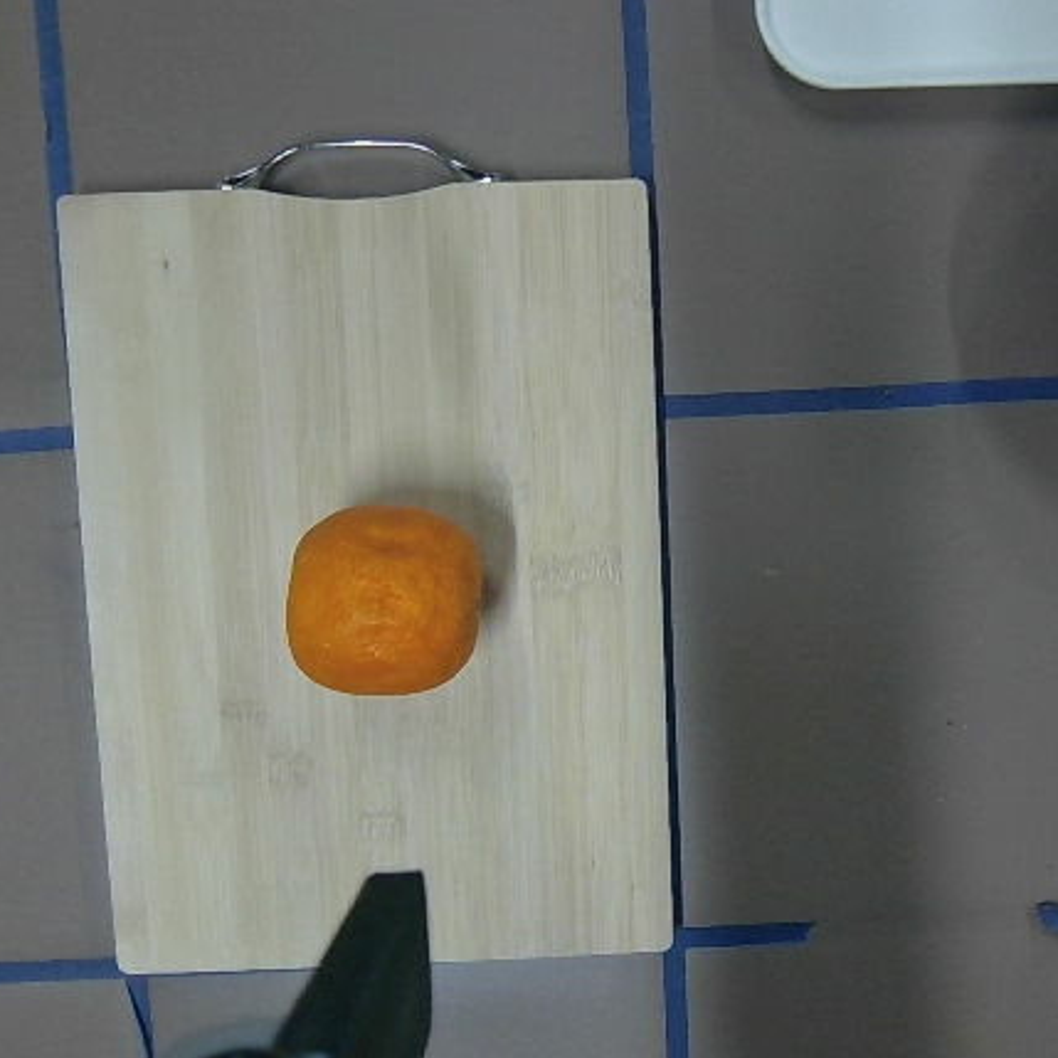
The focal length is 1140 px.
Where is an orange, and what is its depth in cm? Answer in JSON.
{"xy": [381, 600], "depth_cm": 42.7}
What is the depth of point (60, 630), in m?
0.486
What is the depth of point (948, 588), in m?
0.500
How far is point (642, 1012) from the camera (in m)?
0.513
